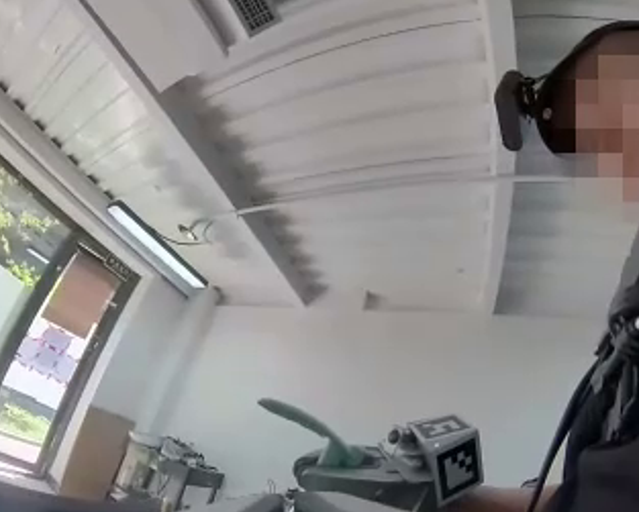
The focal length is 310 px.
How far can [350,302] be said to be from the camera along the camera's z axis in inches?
168.06

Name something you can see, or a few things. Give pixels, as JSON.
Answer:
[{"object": "dustpan handle", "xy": [311, 425]}]

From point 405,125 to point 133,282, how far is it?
451.6cm

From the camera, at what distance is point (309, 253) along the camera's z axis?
382.8 centimetres

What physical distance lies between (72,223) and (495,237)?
519.4cm

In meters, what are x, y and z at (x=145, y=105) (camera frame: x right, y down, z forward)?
(-1.415, -1.341, 2.349)

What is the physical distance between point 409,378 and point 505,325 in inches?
53.54

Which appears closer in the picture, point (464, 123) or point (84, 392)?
point (464, 123)

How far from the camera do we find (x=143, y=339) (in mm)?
4213

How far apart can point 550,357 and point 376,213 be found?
2588 millimetres

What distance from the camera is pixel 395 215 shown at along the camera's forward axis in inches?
119.36

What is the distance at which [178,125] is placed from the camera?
2.538m

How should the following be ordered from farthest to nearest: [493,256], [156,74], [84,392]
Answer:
[84,392], [493,256], [156,74]

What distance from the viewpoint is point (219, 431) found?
356.1cm

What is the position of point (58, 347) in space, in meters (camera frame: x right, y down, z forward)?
(-3.714, 1.108, 3.342)

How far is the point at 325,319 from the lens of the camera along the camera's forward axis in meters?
4.217

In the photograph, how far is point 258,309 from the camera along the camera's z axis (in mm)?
4748
